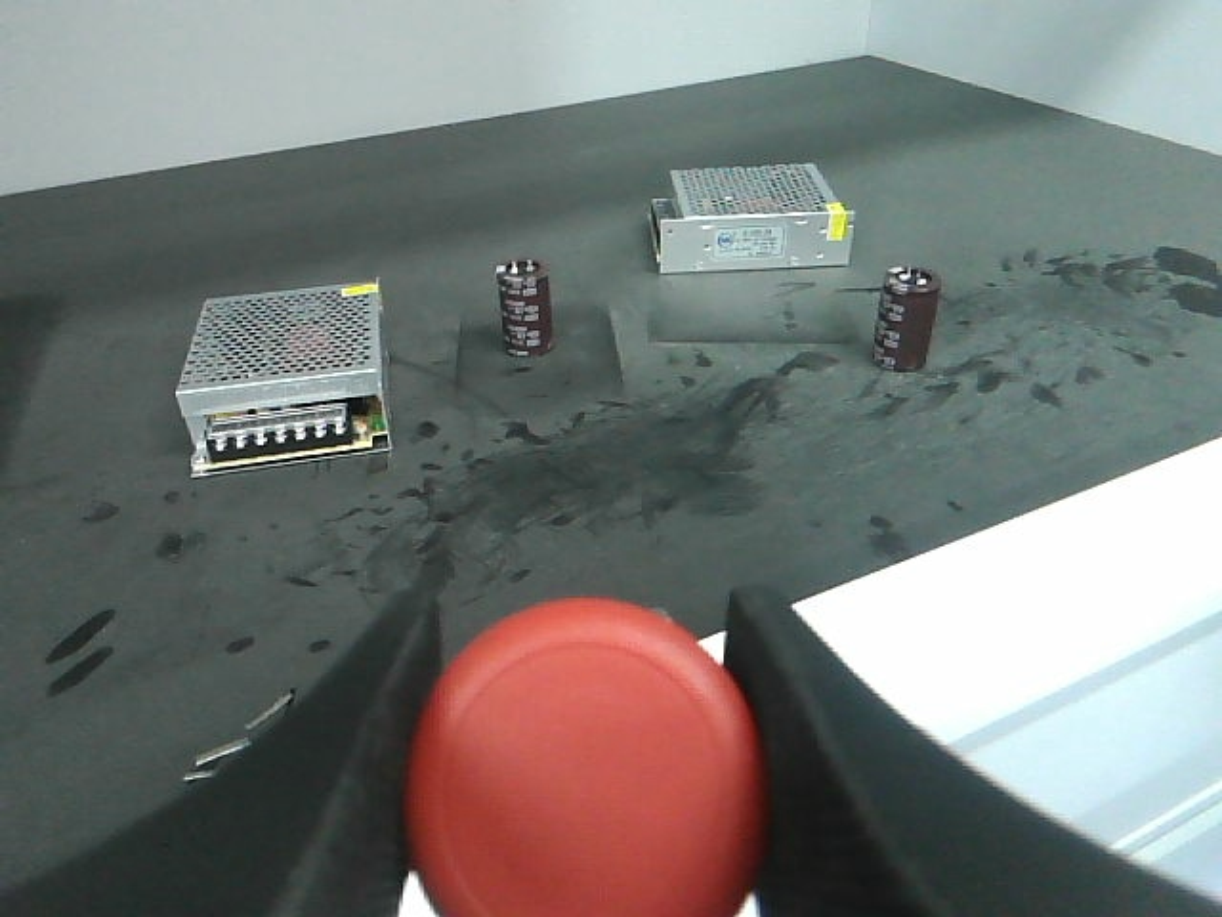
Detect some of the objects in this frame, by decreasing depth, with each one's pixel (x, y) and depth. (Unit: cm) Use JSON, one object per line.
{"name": "metal power supply", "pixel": [766, 216], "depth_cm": 62.5}
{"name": "black cylindrical capacitor", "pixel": [524, 287], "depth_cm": 53.1}
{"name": "black cylindrical capacitor", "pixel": [909, 295], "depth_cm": 49.9}
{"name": "metal power supply", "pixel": [296, 375], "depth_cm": 46.7}

